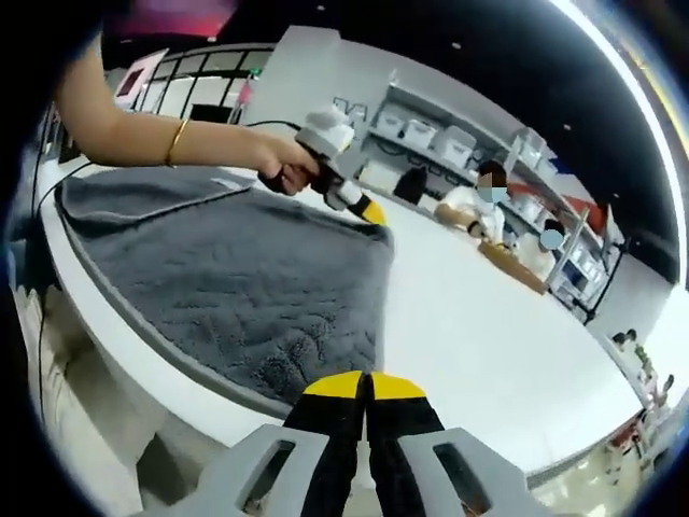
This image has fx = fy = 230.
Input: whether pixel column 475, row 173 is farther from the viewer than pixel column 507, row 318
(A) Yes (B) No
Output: A
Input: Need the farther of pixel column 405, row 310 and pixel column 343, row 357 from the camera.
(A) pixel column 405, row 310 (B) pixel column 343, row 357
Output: A
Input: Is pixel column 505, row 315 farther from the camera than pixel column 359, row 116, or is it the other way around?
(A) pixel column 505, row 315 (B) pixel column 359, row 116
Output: B
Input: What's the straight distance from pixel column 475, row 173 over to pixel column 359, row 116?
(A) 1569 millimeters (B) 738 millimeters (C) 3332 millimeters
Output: A
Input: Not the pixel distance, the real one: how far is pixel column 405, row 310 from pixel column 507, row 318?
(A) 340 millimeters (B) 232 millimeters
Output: B
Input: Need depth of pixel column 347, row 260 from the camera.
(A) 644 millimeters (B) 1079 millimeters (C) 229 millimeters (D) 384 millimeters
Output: C
